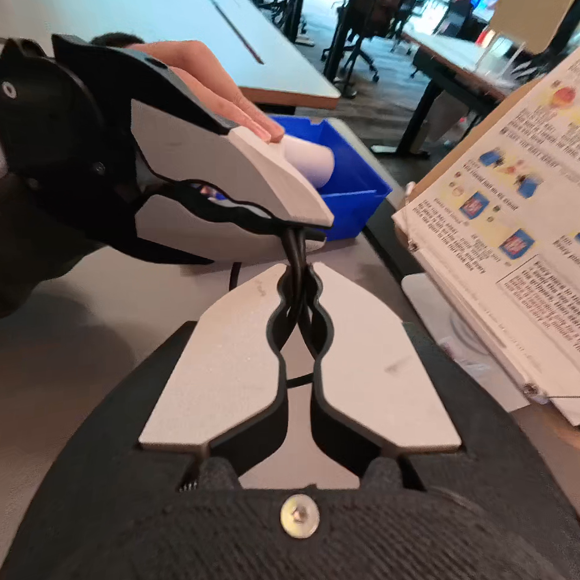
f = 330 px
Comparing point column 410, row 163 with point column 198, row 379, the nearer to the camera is point column 198, row 379.
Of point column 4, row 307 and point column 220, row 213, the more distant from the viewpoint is point column 4, row 307.
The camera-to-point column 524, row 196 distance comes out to 33 cm.
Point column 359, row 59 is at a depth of 388 cm.
